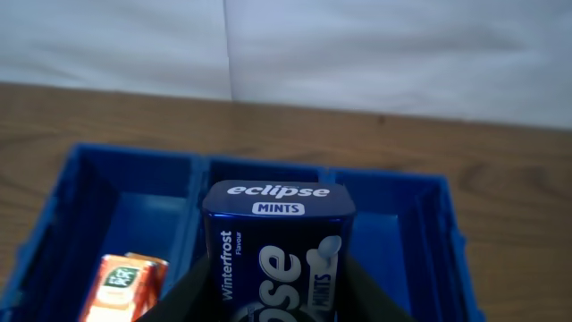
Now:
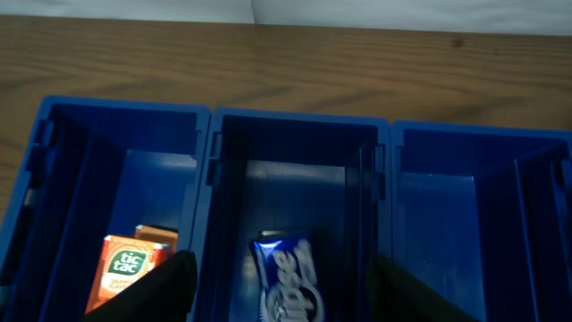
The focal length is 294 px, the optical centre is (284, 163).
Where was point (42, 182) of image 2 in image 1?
[63, 206]
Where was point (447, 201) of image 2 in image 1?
[378, 234]
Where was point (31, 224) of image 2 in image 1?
[51, 239]
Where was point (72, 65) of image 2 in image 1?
[79, 125]
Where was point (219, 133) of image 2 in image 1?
[207, 173]
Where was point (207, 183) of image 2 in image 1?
[197, 208]
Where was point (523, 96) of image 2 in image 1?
[429, 158]
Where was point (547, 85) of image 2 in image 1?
[444, 151]
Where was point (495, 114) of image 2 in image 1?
[411, 170]
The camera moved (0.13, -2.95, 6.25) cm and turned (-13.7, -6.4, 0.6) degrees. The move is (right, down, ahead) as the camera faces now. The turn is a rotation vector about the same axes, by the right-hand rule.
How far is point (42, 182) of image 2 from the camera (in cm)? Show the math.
In image 1: (63, 206)
Lens distortion: small
With the camera's turn undone = (63, 206) rotated by (13.7, 6.4, -0.6) degrees = (112, 137)
Parallax in x = 112 - 42 = 70 px
Pixels from centre = 112 - 284 = -172 px
Depth = (focal length * move right - pixels from centre * move ahead) / parallax = (294 * 0.13 - (-172) * 6.25) / 70 = (38.22 - (-1075)) / 70 = 1113.22 / 70 = 15.9 cm
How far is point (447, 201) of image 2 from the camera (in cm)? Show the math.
In image 1: (378, 234)
Lens distortion: small
With the camera's turn undone = (378, 234) rotated by (13.7, 6.4, -0.6) degrees = (413, 163)
Parallax in y = 163 - 201 = -38 px
Pixels from centre = 163 - 163 = 0 px
Depth = (focal length * move down - pixels from centre * move ahead) / parallax = (294 * (-2.95) - 0 * 6.25) / (-38) = (-867.3 - 0) / (-38) = -867.3 / (-38) = 22.8 cm
